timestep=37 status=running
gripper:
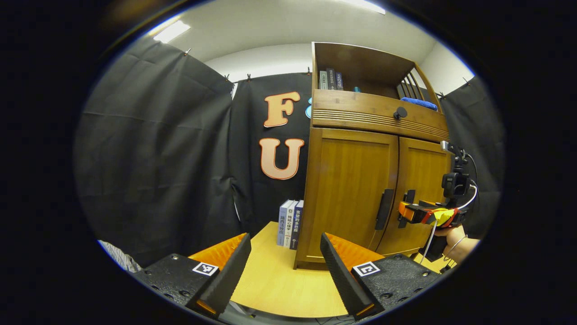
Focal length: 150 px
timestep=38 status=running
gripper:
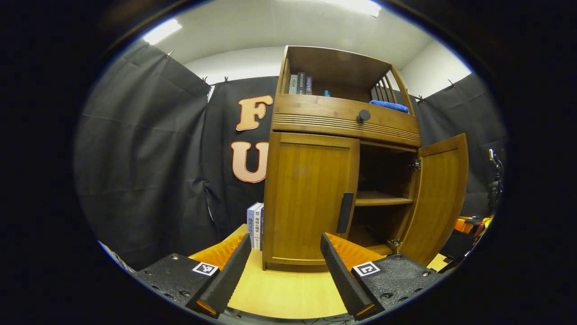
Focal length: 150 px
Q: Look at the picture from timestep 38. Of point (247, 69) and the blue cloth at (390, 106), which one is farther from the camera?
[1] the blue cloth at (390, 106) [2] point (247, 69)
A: [2] point (247, 69)
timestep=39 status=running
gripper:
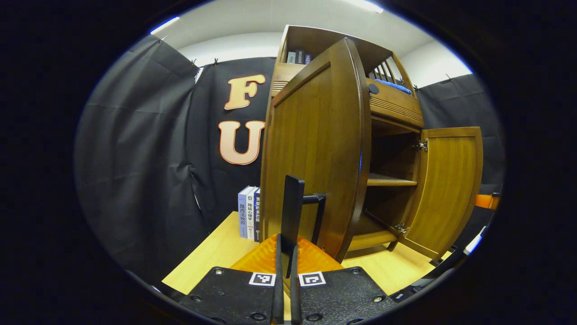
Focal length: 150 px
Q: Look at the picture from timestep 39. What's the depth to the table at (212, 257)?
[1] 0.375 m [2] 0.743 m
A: [1] 0.375 m
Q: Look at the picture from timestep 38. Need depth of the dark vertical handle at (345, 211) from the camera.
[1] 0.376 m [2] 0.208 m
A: [1] 0.376 m
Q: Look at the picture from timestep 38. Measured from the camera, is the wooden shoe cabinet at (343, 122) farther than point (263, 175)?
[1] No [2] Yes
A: [1] No
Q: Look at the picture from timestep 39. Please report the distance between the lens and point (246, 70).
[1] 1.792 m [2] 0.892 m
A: [2] 0.892 m
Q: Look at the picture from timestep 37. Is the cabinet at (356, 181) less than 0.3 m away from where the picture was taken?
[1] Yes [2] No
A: [2] No
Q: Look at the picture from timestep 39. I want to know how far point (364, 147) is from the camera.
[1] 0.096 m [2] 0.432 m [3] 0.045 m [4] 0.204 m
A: [1] 0.096 m
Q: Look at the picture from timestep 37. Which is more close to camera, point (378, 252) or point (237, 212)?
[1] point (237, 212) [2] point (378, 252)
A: [2] point (378, 252)
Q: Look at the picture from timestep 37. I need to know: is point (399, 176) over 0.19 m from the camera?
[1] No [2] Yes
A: [2] Yes
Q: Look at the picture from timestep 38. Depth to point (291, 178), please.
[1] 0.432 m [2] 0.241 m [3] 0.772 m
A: [1] 0.432 m
